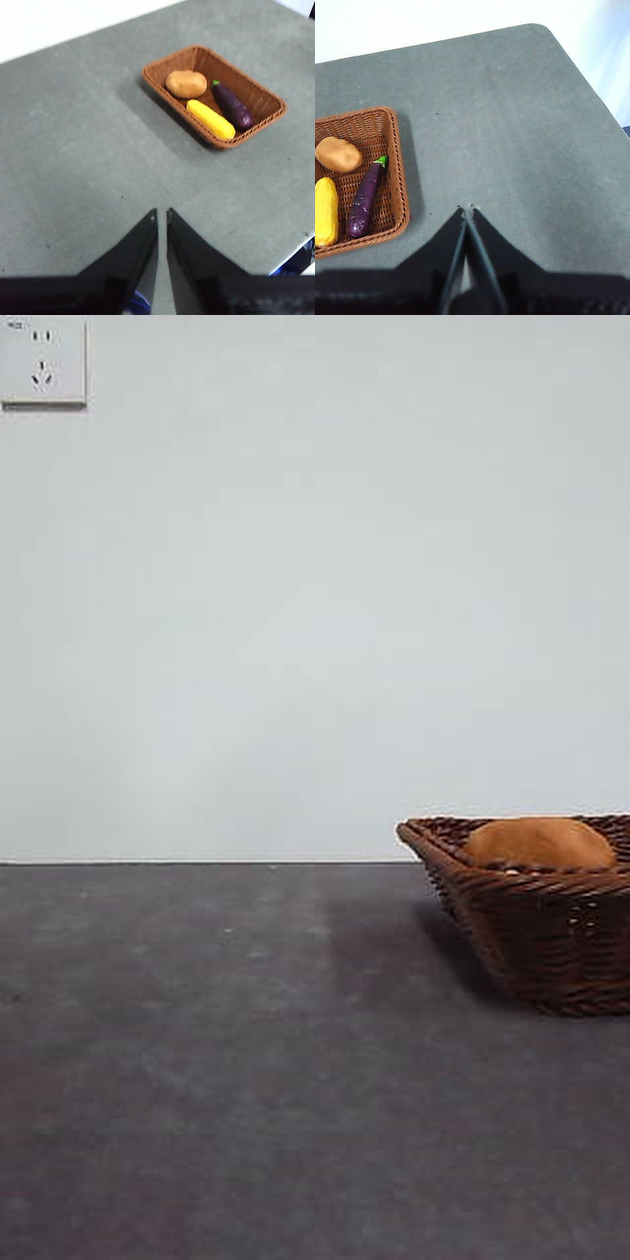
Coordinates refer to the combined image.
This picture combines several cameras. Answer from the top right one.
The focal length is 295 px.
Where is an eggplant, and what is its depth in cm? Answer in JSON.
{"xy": [365, 198], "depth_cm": 49.4}
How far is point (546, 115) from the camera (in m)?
0.662
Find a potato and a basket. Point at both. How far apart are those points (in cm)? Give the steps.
Potato: at (337, 154), depth ≈ 52.5 cm
Basket: at (400, 170), depth ≈ 51.2 cm
Difference in the image plane ≈ 11.7 cm
Depth difference = 52.5 - 51.2 = 1.3 cm
Straight-line distance = √(difference in the image plane² + depth difference²) = √(11.7² + 1.3²) = 11.8 cm
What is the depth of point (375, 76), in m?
0.754
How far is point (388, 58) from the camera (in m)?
0.797
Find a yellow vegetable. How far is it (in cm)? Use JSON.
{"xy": [324, 210], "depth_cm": 48.2}
